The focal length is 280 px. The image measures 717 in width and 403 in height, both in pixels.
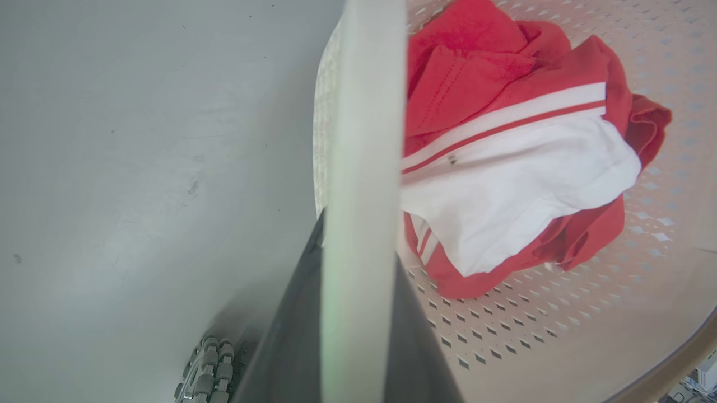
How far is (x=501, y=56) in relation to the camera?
0.567ft
